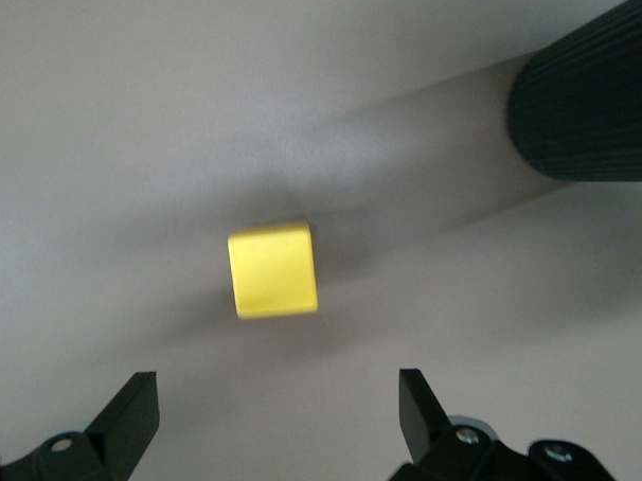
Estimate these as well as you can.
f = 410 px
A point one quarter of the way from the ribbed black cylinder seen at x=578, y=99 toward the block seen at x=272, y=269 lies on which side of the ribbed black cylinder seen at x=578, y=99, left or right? left
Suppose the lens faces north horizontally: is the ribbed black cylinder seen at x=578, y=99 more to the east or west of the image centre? east
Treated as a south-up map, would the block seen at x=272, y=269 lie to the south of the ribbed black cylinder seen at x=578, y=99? no
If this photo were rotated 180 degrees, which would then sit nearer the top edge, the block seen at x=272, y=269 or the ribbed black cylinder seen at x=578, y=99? the block
